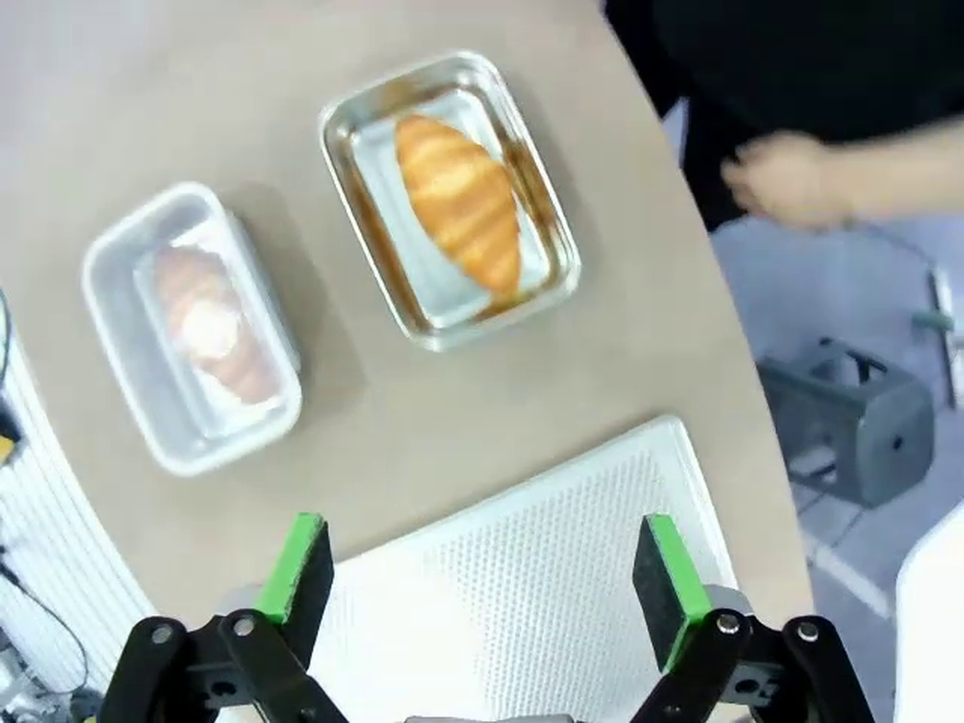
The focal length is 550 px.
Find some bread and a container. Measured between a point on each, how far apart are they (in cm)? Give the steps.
Bread: pixel (460, 192), depth: about 34.3 cm
Container: pixel (457, 89), depth: about 36.8 cm
Gap in the image plane: about 9.2 cm
Depth gap = 36.8 - 34.3 = 2.5 cm
Total distance = sqrt(gap in the image plane^2 + depth gap^2) = sqrt(9.2^2 + 2.5^2) = 9.5 cm
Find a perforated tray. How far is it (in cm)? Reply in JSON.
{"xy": [497, 613], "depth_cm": 44.7}
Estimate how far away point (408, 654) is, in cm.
45.0
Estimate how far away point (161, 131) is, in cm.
36.9
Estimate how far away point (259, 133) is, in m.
0.376
